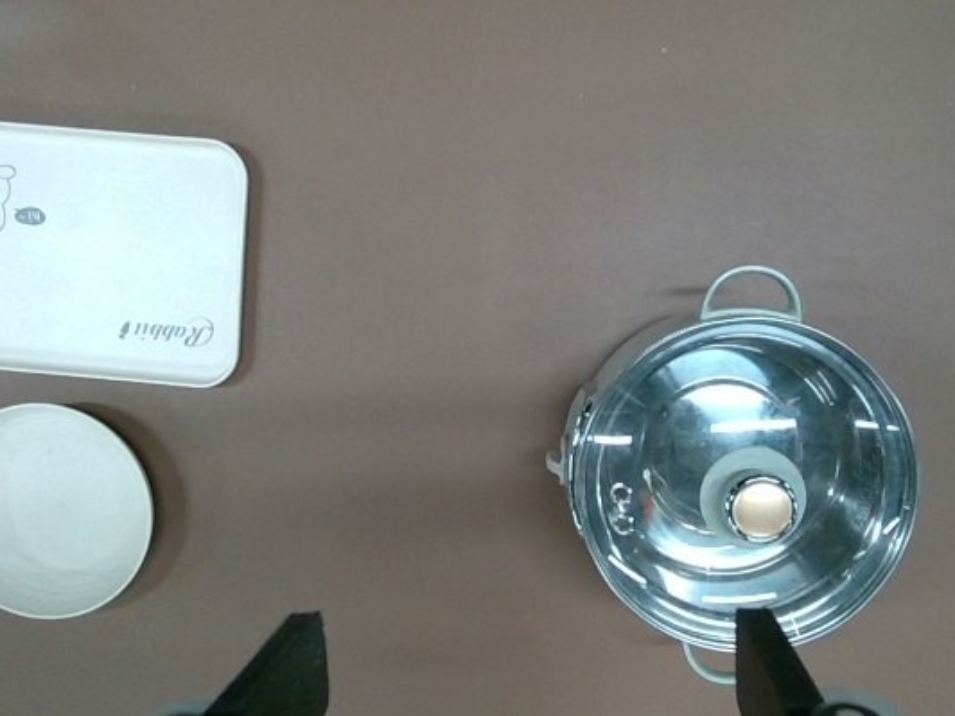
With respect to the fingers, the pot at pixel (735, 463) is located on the right.
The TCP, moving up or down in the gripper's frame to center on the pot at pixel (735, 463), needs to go 38 mm down.
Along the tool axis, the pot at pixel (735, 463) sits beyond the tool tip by 293 mm.
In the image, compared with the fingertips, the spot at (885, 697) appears lower.
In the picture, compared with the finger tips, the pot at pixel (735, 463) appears higher.
